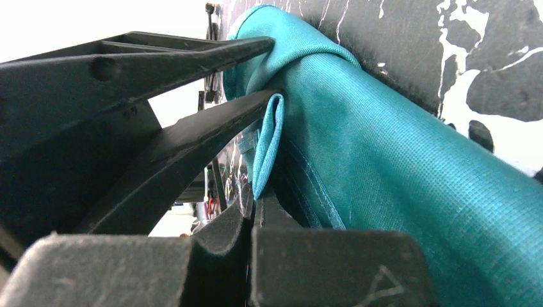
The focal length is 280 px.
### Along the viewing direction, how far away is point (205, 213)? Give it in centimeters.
Around 53.0 cm

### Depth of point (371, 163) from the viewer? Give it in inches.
Around 3.4 in

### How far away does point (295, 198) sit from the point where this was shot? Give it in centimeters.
Around 13.1 cm

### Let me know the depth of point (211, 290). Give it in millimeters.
Around 46 mm

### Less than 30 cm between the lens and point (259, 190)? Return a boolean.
True

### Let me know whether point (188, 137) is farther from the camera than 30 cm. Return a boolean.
False

